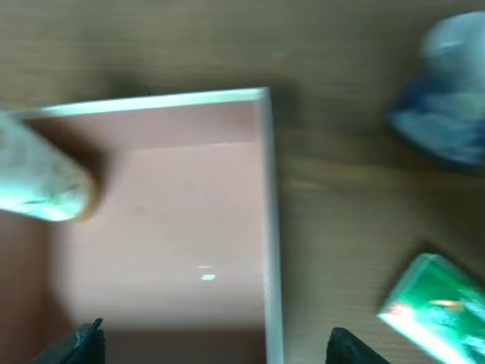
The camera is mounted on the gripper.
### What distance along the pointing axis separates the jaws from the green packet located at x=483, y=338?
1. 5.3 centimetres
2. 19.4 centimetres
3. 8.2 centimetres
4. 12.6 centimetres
4

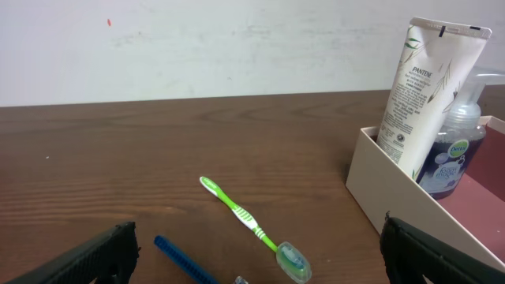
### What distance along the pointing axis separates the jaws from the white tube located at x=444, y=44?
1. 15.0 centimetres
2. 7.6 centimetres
1

